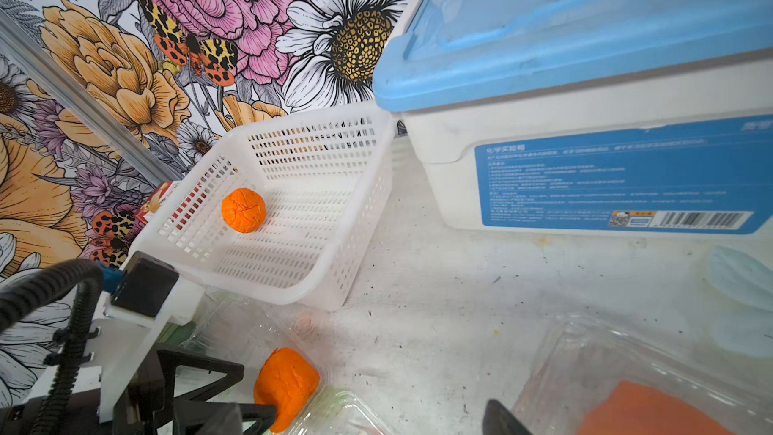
Q: Based on the image, should the gripper go right or left to steer clear of the shut container at (620, 373)?
A: left
Q: Quick check: if the gripper pushes 5 cm straight ahead, do the fingertips stop short of the shut container at (620, 373)?
A: yes
